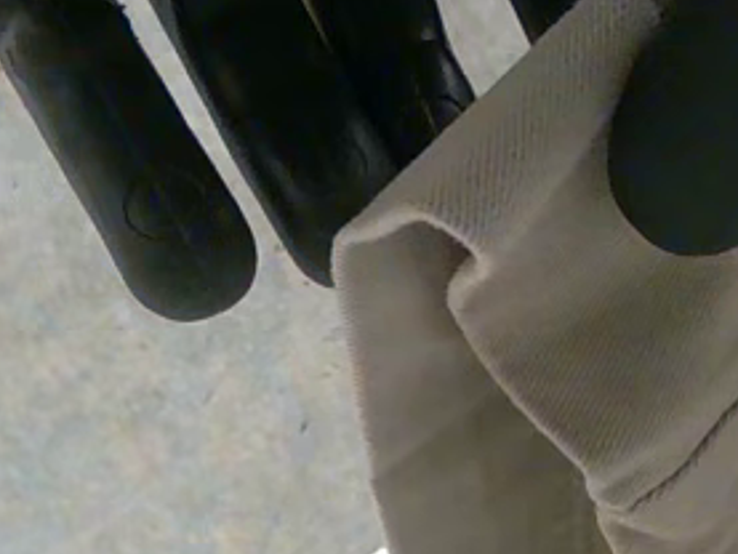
Prompt: From the camera, how far is point (33, 360)?
A) 148 cm
B) 69 cm
C) 314 cm
Response: B)

Prompt: the depth at point (291, 515)?
A) 71 cm
B) 112 cm
Response: A)

Prompt: If you measured straight from point (118, 395) to point (291, 515) with a ruler, what would you get?
A) 14 cm
B) 27 cm
C) 54 cm
D) 105 cm
Response: A)

Prompt: Is point (118, 395) in excess of 200 cm from the lens?
A) No
B) Yes
Response: A)

Prompt: Compute the depth of point (358, 448) in camera coordinates.
A) 72 cm
B) 37 cm
Response: A)

Prompt: How much distance lies between point (456, 35) and point (257, 491), point to point?
A) 34 cm
B) 24 cm
Response: A)

Prompt: Does point (1, 344) sit beyond the 98 cm mark from the camera?
A) No
B) Yes
Response: A)

Prompt: point (456, 35) further than 39 cm from cam
A) Yes
B) No
Response: A)

